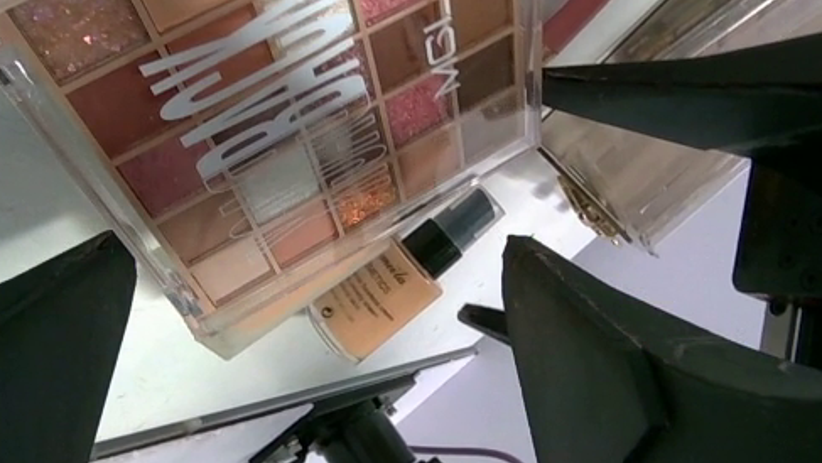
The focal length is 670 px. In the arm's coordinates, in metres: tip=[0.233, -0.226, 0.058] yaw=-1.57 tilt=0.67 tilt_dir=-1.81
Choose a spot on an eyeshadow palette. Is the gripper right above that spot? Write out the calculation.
Eyeshadow palette: pixel (275, 54)
Spot straight below the gripper: (277, 198)
Gap right in the image ≈ 0.010 m
Gap up in the image ≈ 0.035 m
Image right, in the arm's axes = (cos(yaw), sin(yaw)) = (cos(-1.57), sin(-1.57)) = (0.001, -1.000)
Image up, in the arm's axes = (-sin(yaw), cos(yaw)) = (1.000, 0.001)
Move = gap right × image right + gap up × image up = 0.010 × (0.001, -1.000) + 0.035 × (1.000, 0.001) = (0.035, -0.010) m
Target = tip + move = (0.233, -0.226) + (0.035, -0.010) = (0.268, -0.236) m
Distance to move = √(0.035² + (-0.010)²) = 0.036 m
Lined up (within 0.02 m)? 0.036 ≥ 0.02, so no
